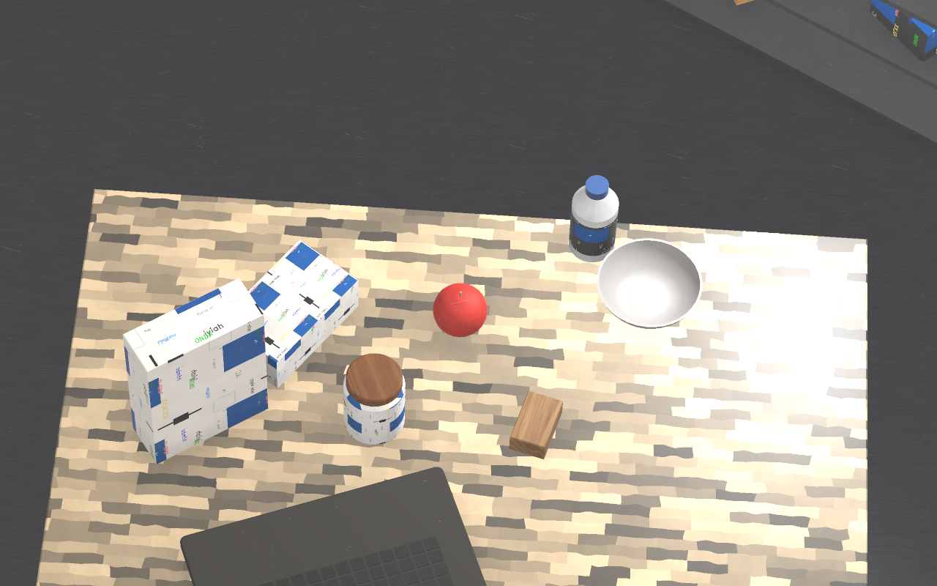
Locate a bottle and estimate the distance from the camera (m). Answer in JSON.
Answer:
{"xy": [594, 220], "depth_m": 4.432}

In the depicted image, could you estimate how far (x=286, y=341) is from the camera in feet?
14.302

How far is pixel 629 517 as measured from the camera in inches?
169.54

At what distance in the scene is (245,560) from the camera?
4.247 m

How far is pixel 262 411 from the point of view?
14.354ft

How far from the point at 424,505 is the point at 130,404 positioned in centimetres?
38.6

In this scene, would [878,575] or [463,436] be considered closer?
[463,436]

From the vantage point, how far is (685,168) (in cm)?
533.6

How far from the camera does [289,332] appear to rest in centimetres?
436.6

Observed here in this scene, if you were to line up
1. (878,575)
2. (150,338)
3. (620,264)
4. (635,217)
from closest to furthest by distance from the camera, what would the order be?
(150,338) < (620,264) < (878,575) < (635,217)

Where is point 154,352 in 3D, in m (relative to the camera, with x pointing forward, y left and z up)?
(4.159, 0.377, -0.072)

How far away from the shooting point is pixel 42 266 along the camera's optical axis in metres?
5.210

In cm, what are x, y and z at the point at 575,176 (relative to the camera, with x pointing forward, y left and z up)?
(532.2, -16.5, 17.8)

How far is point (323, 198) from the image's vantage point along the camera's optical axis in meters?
5.289

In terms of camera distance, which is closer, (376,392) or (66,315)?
(376,392)

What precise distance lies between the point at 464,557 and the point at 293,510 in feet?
0.724

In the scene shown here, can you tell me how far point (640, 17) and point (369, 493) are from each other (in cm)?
143.0

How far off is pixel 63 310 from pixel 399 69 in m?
0.674
